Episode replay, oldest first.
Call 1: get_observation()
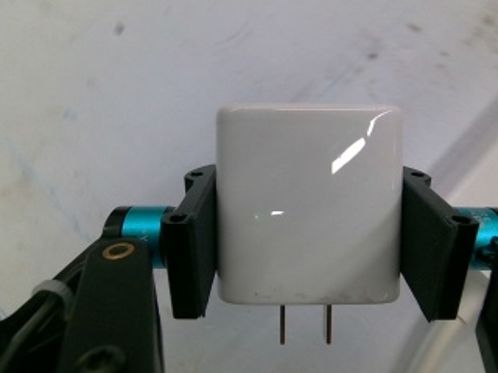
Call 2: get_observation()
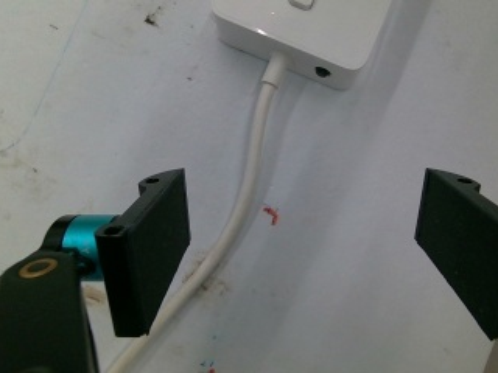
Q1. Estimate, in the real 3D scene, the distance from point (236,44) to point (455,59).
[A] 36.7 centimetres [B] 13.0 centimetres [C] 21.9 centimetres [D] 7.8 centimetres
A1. B

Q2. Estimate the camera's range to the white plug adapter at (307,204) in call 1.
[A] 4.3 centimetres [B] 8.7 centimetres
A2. B

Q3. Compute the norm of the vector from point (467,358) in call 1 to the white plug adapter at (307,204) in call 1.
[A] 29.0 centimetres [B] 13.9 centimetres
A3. B

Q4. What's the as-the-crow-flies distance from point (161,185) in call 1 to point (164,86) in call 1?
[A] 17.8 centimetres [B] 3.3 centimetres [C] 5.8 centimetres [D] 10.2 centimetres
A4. C

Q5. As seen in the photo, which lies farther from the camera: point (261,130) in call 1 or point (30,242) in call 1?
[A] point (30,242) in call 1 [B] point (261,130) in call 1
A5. A

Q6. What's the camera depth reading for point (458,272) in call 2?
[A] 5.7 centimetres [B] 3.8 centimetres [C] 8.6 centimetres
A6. C

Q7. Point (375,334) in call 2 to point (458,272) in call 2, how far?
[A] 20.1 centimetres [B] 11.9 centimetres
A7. B

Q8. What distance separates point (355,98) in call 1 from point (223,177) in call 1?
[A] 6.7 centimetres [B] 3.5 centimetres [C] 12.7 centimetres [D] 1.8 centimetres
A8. C

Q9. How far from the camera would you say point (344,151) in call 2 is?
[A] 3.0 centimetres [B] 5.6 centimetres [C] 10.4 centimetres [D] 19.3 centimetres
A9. D

